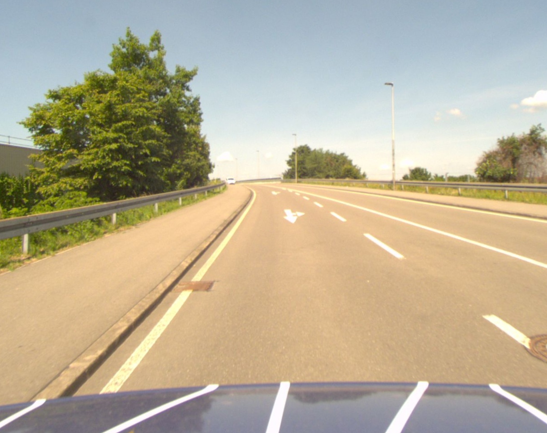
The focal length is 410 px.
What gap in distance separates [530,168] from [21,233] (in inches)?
953

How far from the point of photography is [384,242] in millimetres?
9616

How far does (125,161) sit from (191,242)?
9426 mm

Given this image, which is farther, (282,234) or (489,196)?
(489,196)

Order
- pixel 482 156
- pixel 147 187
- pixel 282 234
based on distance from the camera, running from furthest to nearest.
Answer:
pixel 482 156 > pixel 147 187 > pixel 282 234

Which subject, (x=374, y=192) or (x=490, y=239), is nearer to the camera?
(x=490, y=239)

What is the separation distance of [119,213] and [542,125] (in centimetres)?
2190

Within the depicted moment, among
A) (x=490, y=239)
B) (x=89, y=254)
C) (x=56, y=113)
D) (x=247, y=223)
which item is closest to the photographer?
(x=89, y=254)

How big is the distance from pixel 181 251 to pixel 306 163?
67275 millimetres

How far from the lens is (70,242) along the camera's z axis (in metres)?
9.35

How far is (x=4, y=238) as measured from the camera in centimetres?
671

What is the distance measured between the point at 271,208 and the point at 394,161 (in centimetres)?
1399

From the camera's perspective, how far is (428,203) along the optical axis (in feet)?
62.8

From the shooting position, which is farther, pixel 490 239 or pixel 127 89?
pixel 127 89

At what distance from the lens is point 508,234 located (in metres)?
10.1

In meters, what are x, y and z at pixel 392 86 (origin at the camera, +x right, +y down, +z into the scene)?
(8.95, -9.70, 29.45)

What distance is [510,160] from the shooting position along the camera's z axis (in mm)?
22392

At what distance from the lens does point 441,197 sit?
22066 mm

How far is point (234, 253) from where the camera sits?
29.3 feet

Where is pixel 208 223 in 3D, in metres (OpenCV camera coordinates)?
(-2.10, 0.18, 13.61)

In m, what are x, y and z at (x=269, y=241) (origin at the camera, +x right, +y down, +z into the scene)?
(-0.08, 0.59, 10.41)

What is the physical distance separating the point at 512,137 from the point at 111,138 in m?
21.3

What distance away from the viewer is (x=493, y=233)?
1015 cm
